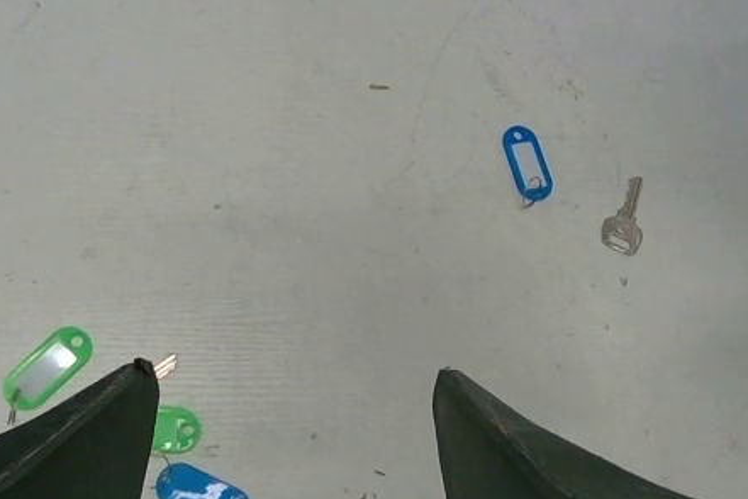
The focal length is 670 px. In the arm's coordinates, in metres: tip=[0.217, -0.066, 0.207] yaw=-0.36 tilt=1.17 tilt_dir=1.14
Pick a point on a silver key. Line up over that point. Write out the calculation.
Silver key: at (619, 233)
Going straight down, the gripper lands at: (242, 442)
Error right in the picture ≈ 0.220 m
Error up in the picture ≈ 0.128 m
Picture right, in the arm's axes = (cos(yaw), sin(yaw)) = (cos(-0.36), sin(-0.36)) = (0.936, -0.352)
Picture up, in the arm's axes = (-sin(yaw), cos(yaw)) = (0.352, 0.936)
Move = error right × picture right + error up × picture up = 0.220 × (0.936, -0.352) + 0.128 × (0.352, 0.936) = (0.251, 0.042) m
Goal = tip + move = (0.217, -0.066) + (0.251, 0.042) = (0.468, -0.024) m
Length of the move = √(0.251² + 0.042²) = 0.254 m
Already lined up (within 0.02 m)? 0.254 ≥ 0.02, so no
